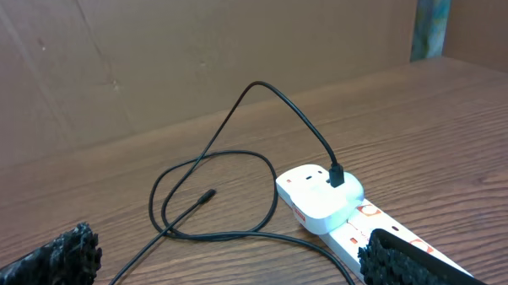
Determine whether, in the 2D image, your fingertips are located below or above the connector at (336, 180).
Below.

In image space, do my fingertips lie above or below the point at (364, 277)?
Above.

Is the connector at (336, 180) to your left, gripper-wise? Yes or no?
No

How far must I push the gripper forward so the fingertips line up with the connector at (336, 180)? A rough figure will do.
15 cm.

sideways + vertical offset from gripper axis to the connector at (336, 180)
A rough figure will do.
10 cm right, then 7 cm down.

